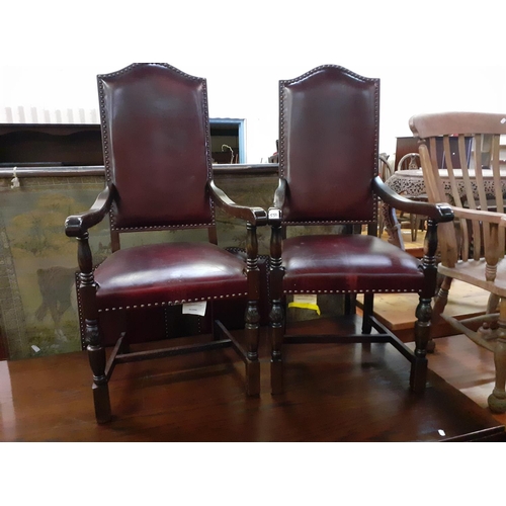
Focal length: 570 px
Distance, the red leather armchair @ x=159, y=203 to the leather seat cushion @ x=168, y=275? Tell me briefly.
Roughly 47 centimetres.
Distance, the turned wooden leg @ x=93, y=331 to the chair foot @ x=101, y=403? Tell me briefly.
Roughly 26 centimetres.
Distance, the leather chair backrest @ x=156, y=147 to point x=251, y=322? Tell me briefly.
Roughly 78 centimetres.
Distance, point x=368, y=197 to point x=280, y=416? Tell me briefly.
Roughly 95 centimetres.
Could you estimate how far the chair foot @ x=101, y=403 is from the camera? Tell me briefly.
188 centimetres or so.
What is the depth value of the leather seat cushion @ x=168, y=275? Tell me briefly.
It's 183 centimetres away.
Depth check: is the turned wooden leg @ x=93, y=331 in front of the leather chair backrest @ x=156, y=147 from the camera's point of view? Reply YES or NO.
YES
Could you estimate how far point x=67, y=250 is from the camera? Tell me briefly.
I'd estimate 236 centimetres.
